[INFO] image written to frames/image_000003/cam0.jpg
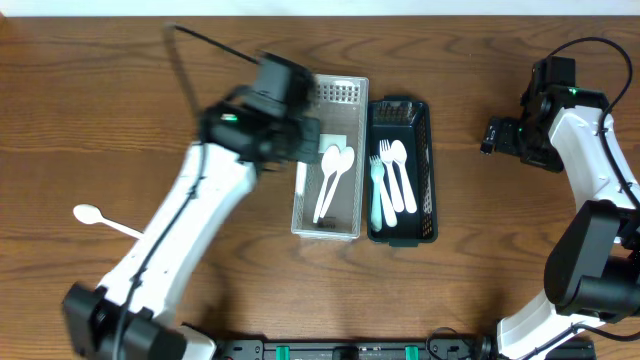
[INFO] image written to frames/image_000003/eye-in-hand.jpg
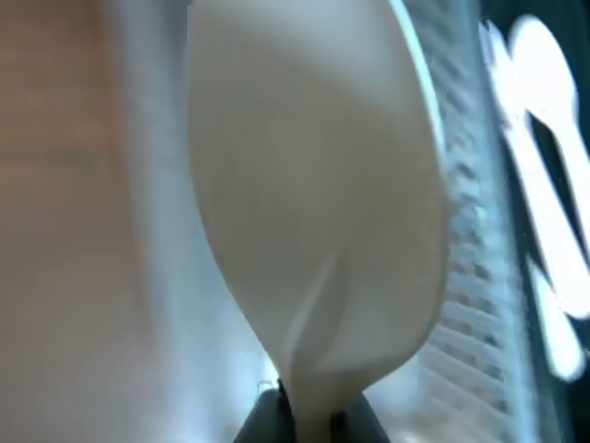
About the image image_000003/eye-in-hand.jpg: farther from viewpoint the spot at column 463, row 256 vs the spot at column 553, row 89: spot at column 553, row 89
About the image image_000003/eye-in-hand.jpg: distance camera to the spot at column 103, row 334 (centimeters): 28
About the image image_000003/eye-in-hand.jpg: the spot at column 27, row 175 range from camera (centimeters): 27
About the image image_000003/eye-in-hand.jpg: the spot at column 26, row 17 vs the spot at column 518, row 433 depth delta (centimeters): 5
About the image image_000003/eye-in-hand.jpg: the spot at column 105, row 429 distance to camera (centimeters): 28
